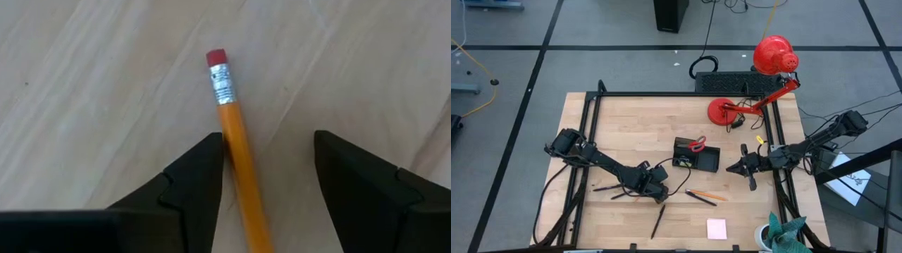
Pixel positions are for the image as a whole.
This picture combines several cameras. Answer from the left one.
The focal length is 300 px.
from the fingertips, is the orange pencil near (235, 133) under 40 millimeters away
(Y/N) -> Y
